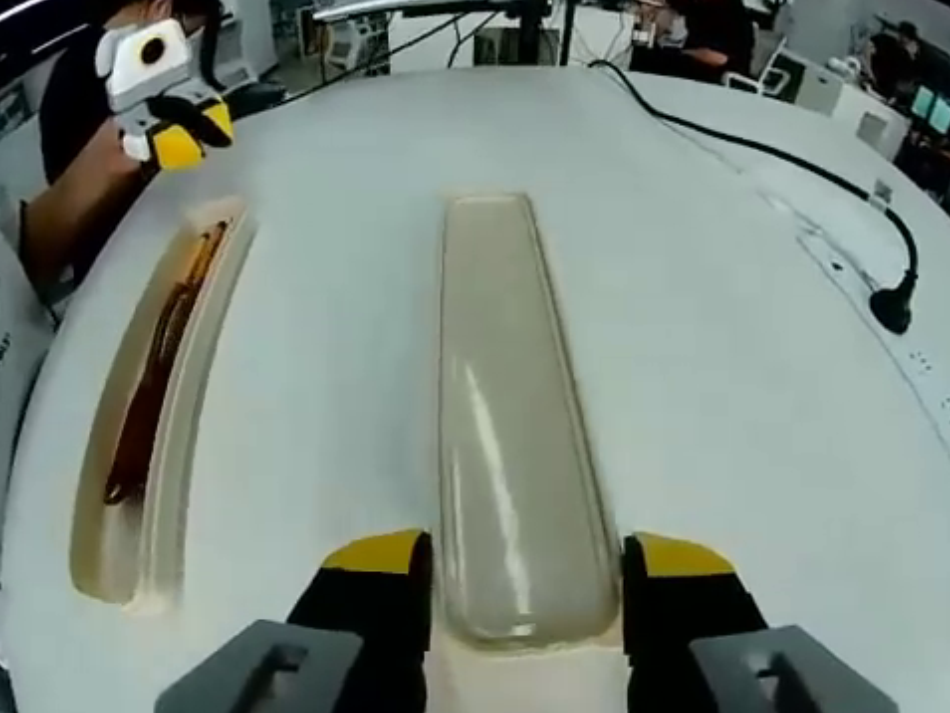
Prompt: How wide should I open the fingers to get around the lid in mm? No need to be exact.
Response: The lid is roughly 51 millimeters across.

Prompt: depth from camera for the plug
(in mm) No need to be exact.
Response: From the look of it, the plug is 211 millimeters from the camera.

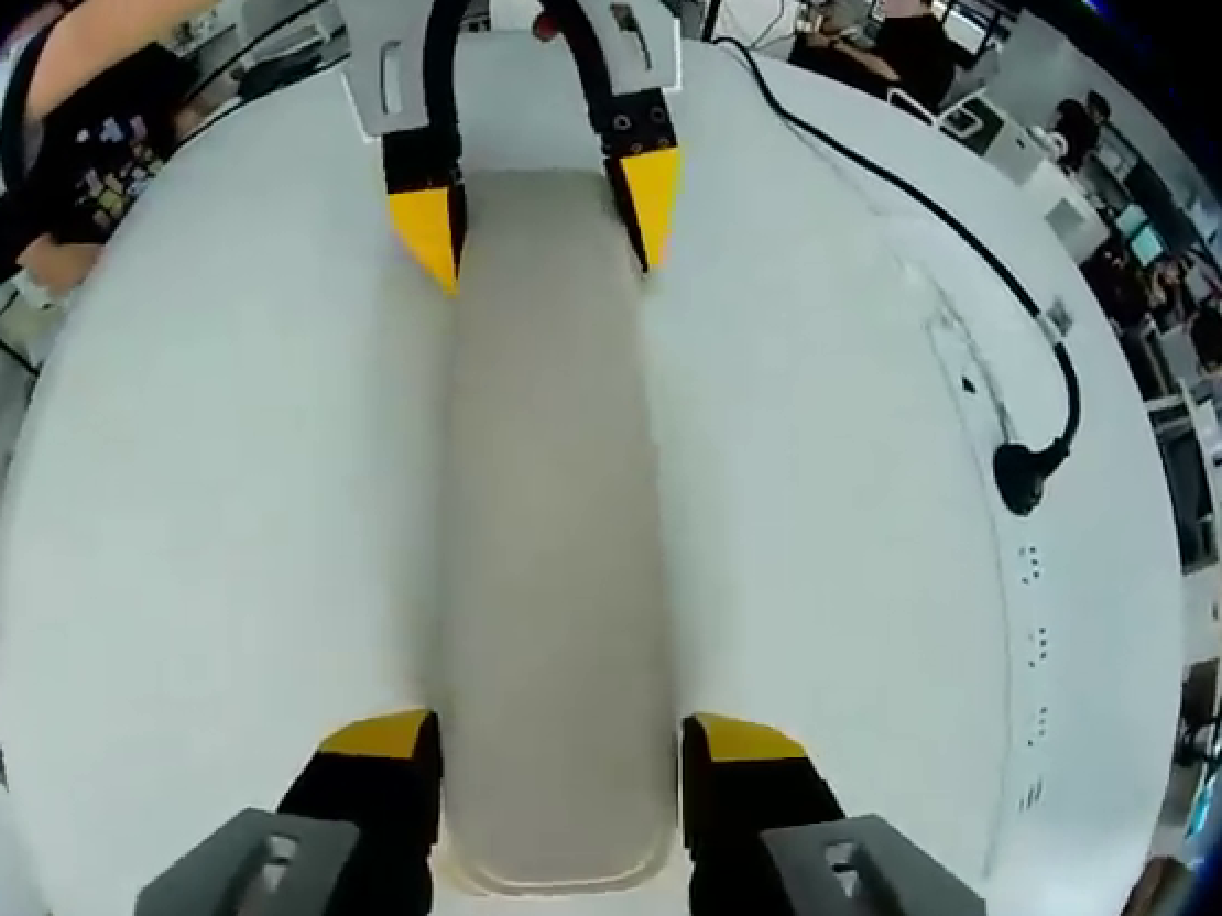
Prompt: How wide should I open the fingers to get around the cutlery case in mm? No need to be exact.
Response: The cutlery case is roughly 50 millimeters across.

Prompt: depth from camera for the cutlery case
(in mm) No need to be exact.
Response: From the look of it, the cutlery case is 105 millimeters from the camera.

